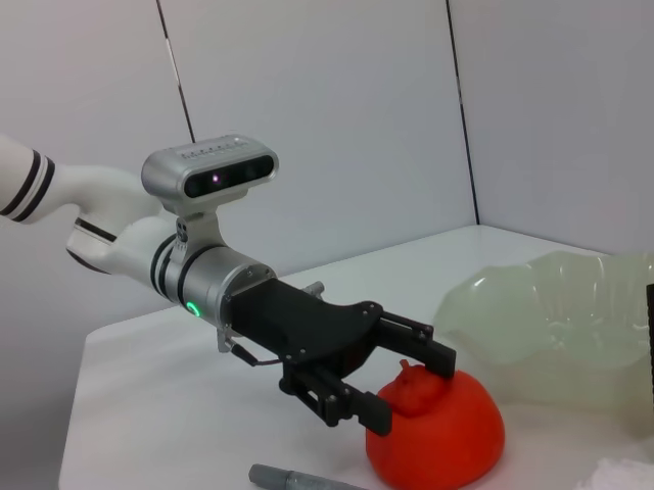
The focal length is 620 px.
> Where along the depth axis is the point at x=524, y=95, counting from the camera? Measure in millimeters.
About 801 millimeters
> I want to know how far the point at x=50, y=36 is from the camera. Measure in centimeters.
About 77.6 centimeters
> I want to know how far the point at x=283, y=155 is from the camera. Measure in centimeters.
About 89.3 centimeters
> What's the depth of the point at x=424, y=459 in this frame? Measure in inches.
About 14.2 inches
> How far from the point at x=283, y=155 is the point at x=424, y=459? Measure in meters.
About 0.604 meters
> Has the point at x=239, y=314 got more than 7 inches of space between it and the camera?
Yes
